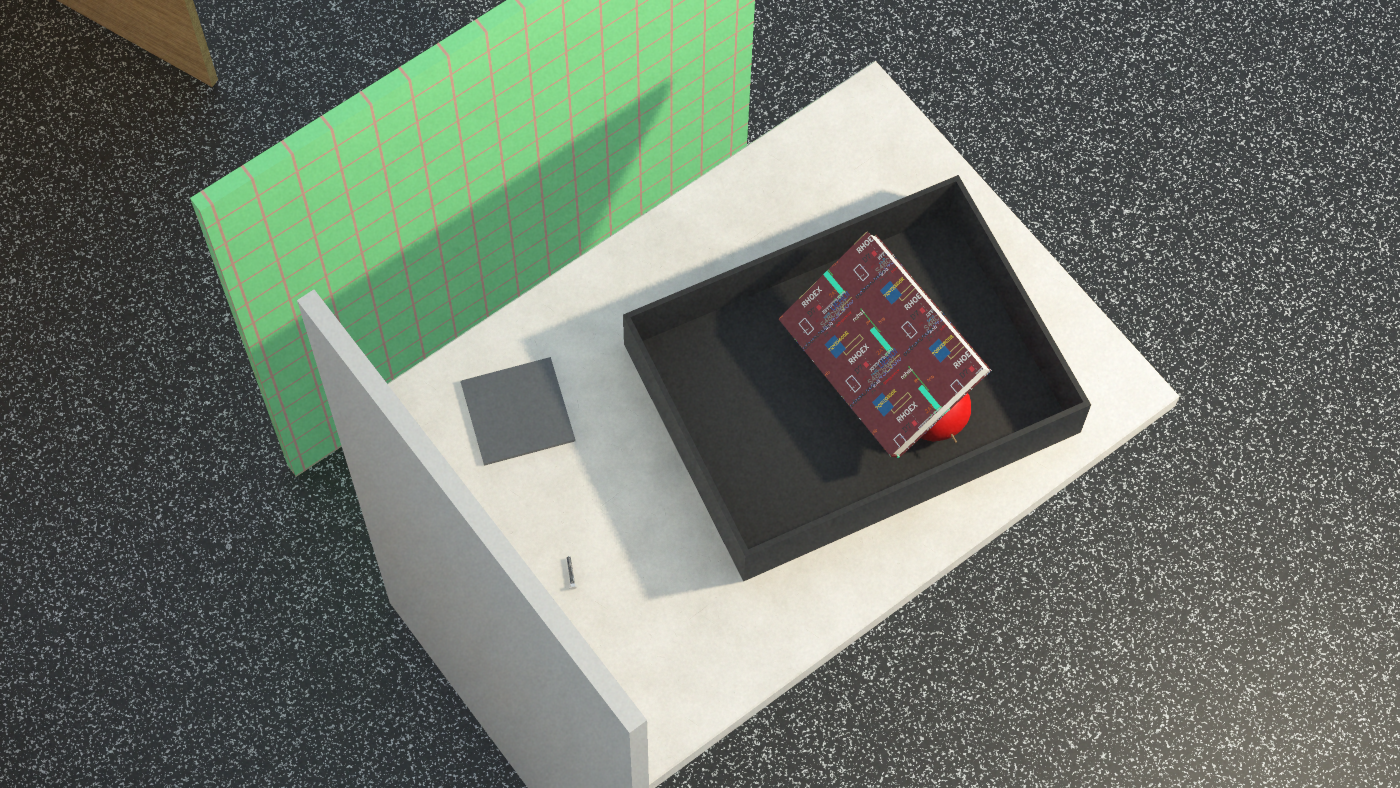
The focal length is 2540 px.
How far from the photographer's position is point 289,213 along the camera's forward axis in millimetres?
2806

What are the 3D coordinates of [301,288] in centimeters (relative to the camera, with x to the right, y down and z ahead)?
(-46.4, -12.3, 296.2)

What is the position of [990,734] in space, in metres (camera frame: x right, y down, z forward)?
(0.369, 0.433, 3.234)

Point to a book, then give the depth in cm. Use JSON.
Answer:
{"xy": [884, 345], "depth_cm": 265.3}

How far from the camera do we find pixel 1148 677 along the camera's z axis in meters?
3.267

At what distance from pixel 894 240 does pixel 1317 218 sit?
977mm

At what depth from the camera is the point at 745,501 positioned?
268.1 cm

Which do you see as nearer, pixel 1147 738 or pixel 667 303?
pixel 667 303

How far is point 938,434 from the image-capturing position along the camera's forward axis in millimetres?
2666

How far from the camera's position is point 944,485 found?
2668mm

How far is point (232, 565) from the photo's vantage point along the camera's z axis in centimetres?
331.5

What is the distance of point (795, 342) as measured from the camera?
108.52 inches

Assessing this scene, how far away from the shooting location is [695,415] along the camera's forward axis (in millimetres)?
2720

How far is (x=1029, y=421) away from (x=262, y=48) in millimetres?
1433

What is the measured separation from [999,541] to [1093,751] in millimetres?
302

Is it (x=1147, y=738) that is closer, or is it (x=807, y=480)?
(x=807, y=480)

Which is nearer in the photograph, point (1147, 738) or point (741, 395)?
point (741, 395)

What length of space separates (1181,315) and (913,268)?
803mm
